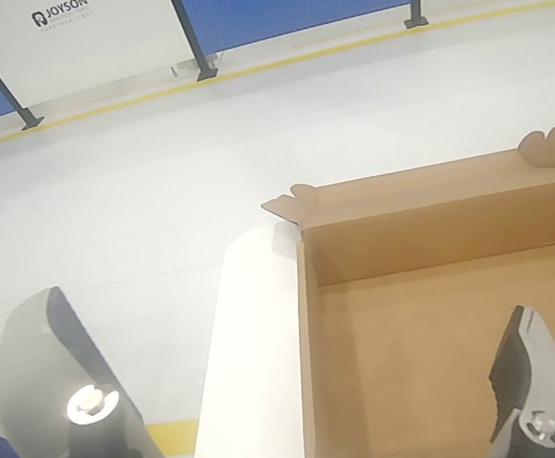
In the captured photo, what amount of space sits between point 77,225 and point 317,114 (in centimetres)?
137.1

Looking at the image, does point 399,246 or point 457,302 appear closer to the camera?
point 457,302

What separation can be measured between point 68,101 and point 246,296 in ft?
11.49

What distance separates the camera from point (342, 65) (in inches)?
103.97

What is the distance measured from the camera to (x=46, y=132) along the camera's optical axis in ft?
10.30

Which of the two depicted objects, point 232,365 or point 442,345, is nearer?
point 442,345

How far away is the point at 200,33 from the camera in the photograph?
2.96 m

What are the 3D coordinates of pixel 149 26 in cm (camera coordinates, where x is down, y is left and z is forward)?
(-134.5, 85.1, 293.5)

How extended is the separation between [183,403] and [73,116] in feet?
9.13

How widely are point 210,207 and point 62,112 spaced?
2.15m

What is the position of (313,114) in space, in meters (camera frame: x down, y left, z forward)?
(-0.620, -0.201, 2.270)

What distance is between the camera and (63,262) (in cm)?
187.2

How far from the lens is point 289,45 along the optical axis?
304.2 cm

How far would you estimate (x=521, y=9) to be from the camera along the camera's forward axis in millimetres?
2568

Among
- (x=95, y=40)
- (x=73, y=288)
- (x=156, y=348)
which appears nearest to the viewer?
(x=156, y=348)

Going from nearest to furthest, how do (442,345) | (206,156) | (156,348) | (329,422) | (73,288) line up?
(329,422)
(442,345)
(156,348)
(73,288)
(206,156)

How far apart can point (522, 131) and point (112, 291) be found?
1.84 metres

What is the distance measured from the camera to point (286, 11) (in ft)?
9.25

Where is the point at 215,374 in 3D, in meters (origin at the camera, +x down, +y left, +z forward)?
(0.137, 0.059, 0.364)

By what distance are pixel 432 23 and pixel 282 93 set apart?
1181 mm

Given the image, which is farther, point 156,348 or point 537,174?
point 156,348

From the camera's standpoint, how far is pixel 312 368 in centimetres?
27.7

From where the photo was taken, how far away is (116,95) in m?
3.29
